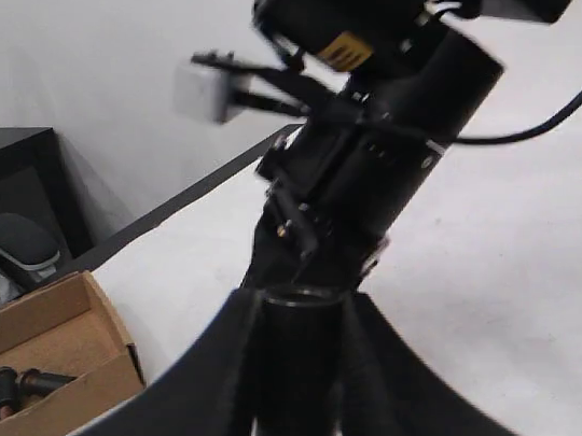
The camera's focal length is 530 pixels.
Prompt: Camera distance of the point at column 384, row 111, in cm? No need to be exact.
Response: 23 centimetres

Prompt: what's the real distance the point at column 384, row 111 to the point at column 298, row 342
Give it in cm. No need to be exact.
Response: 14 centimetres

Prompt: I need to know which of the point at column 298, row 342 and the point at column 511, row 319 is farther from the camera.
Response: The point at column 511, row 319

Prompt: The point at column 148, row 184 is less than 300 centimetres from camera, true? Write 1 for yes and 0 for no.
Response: 1

Prompt: How far away from the viewer does the point at column 115, row 164 sit, in cm? No need to be exact.
Response: 133 centimetres

Prompt: Tell me which of the point at column 136, row 66 and the point at column 74, row 154 sits nearer to the lens.
Response: The point at column 136, row 66

